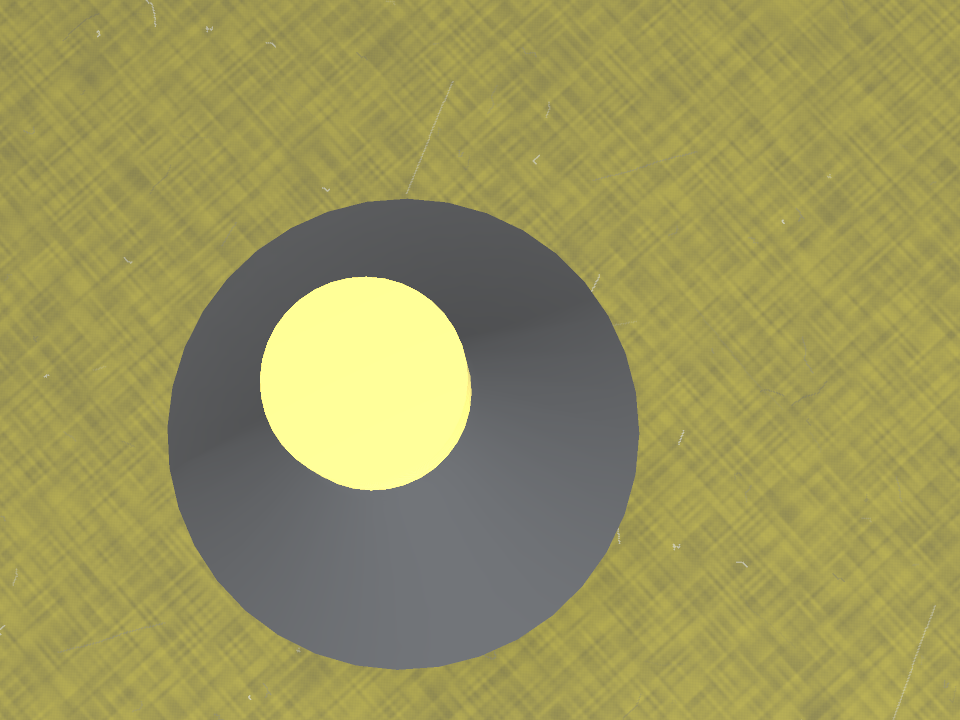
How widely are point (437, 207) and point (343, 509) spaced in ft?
0.246

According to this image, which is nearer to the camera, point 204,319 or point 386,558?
point 386,558

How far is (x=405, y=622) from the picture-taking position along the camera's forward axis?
323 mm

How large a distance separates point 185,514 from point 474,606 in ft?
0.191

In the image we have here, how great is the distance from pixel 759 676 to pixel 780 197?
0.150 m

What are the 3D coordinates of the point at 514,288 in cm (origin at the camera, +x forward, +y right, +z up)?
(32.1, 0.6, 1.2)

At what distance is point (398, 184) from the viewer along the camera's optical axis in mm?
588

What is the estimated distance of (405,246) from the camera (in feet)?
1.052

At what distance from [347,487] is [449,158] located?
0.319 m

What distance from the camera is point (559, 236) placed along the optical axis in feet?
1.916

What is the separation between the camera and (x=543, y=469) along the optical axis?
1.021 ft

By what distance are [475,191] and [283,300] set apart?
0.278 m

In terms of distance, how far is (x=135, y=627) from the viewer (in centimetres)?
57.2

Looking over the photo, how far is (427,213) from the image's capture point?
34.1cm

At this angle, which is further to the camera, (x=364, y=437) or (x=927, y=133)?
(x=927, y=133)

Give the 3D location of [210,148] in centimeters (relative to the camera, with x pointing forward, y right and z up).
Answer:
(59.1, -8.6, 6.8)

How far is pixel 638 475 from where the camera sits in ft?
1.881

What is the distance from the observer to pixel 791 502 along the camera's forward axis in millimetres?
571

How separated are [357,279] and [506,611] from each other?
8.6cm

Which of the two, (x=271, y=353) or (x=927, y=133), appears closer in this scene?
(x=271, y=353)

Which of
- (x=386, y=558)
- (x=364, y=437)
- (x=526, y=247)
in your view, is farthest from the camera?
(x=526, y=247)

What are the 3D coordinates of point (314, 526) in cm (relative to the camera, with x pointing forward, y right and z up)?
(30.1, -2.7, -2.7)

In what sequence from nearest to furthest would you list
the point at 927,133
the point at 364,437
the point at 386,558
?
the point at 364,437 → the point at 386,558 → the point at 927,133
